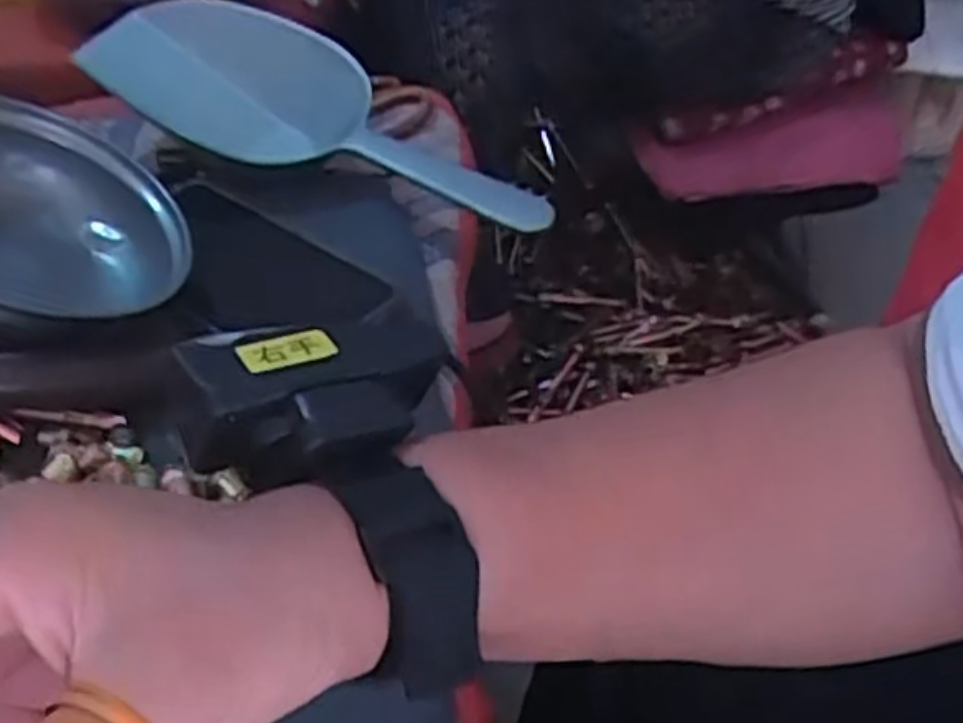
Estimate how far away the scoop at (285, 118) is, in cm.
60.1
